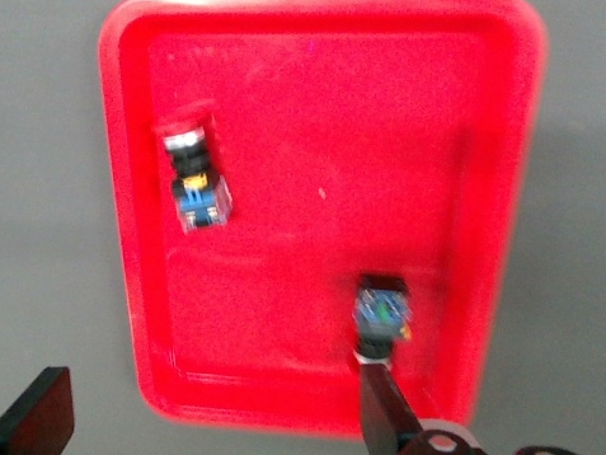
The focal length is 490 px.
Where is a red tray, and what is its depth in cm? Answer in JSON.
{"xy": [370, 113], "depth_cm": 32.5}
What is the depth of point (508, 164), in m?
0.31
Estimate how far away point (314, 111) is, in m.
0.33
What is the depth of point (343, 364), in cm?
40.2
